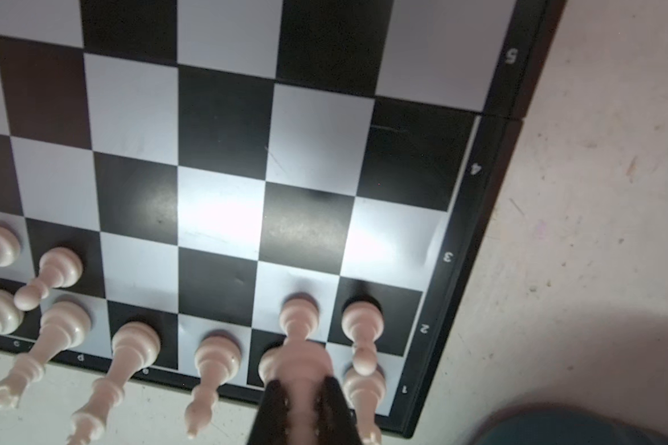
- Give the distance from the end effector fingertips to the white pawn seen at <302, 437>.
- It's 0.013 m.
